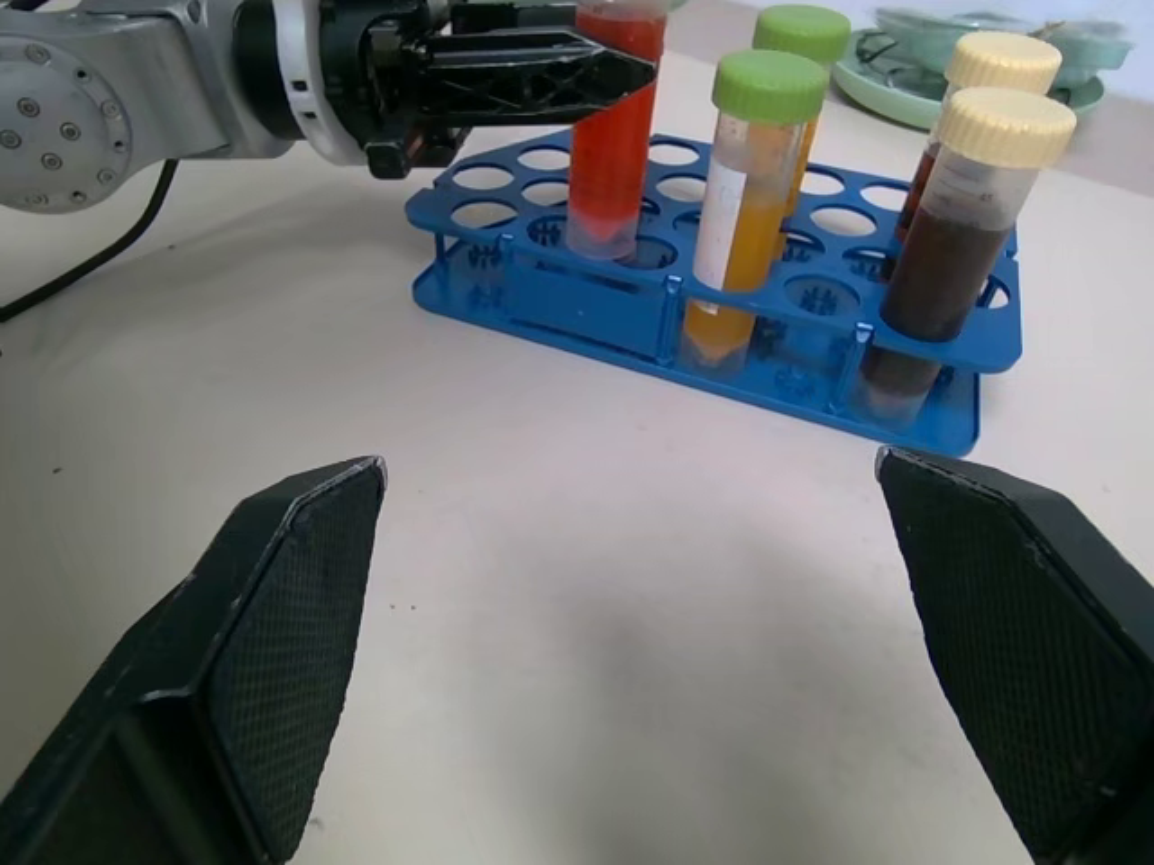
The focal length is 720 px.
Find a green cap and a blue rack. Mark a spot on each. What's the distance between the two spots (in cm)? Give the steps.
Green cap: at (760, 85), depth ~ 21.2 cm
Blue rack: at (527, 301), depth ~ 28.9 cm
Difference in the image plane ~ 9.0 cm
Depth difference = 28.9 - 21.2 = 7.7 cm
Distance = sqrt(difference in the image plane**2 + depth difference**2) = sqrt(9.0**2 + 7.7**2) = 11.8 cm
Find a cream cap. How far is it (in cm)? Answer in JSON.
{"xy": [999, 127], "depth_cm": 19.8}
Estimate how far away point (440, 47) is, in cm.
22.3
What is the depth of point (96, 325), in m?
0.290
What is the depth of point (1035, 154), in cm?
19.8
